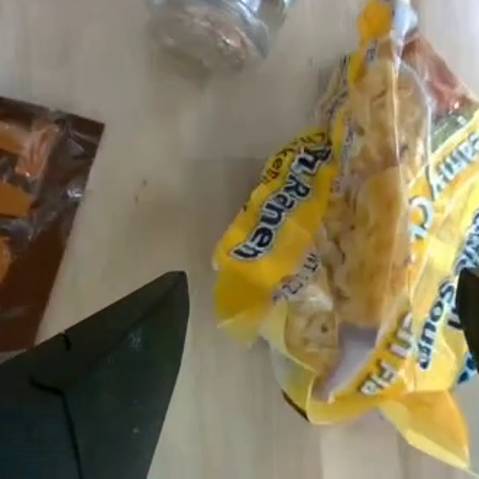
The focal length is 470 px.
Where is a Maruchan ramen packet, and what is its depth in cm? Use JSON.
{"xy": [405, 196], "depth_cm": 12.8}
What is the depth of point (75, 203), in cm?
15.4
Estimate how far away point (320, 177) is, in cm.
13.8
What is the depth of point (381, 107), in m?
0.133
